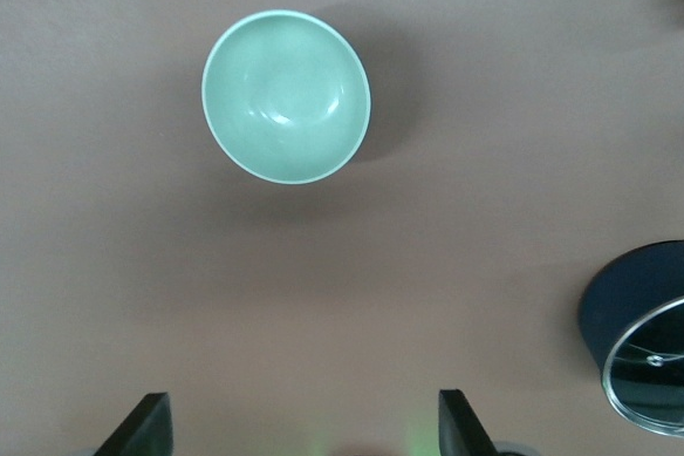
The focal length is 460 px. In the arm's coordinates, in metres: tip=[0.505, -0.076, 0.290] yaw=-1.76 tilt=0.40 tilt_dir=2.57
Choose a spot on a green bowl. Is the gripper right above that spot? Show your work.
Green bowl: pixel (285, 92)
Going straight down, the gripper lands at: (369, 149)
Gap right in the picture: about -0.075 m
Gap up in the picture: about 0.052 m
Picture right, in the arm's axes = (cos(yaw), sin(yaw)) = (cos(-1.76), sin(-1.76)) = (-0.188, -0.982)
Picture up, in the arm's axes = (-sin(yaw), cos(yaw)) = (0.982, -0.188)
Move = gap right * picture right + gap up * picture up = -0.075 * (-0.188, -0.982) + 0.052 * (0.982, -0.188) = (0.065, 0.064) m
Goal = tip + move = (0.505, -0.076) + (0.065, 0.064) = (0.570, -0.012) m
Length of the move = sqrt(0.065^2 + 0.064^2) = 0.091 m
Lined up (within 0.02 m)? 0.091 >= 0.02, so no
